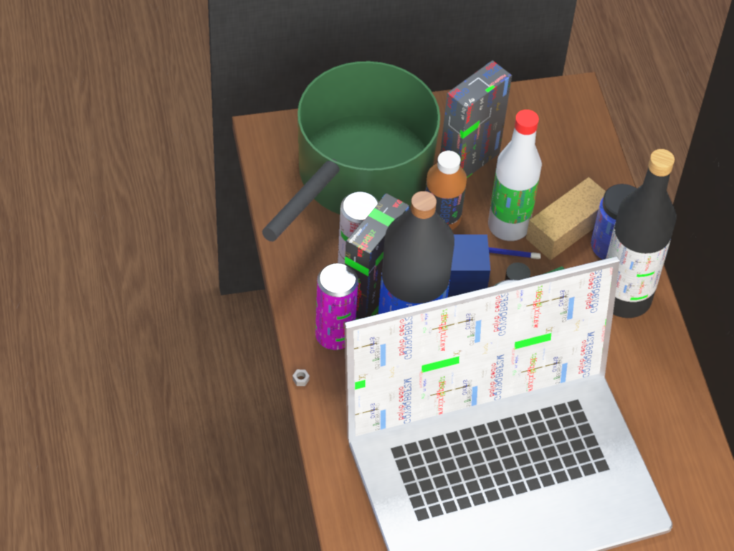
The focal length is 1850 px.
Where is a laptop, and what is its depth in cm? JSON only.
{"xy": [494, 422], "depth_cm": 242.6}
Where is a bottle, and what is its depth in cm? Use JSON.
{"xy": [643, 238], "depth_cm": 240.0}
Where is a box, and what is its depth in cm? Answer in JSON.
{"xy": [477, 117], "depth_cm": 257.4}
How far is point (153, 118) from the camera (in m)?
3.584
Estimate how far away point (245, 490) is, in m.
3.118
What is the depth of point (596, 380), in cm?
247.2
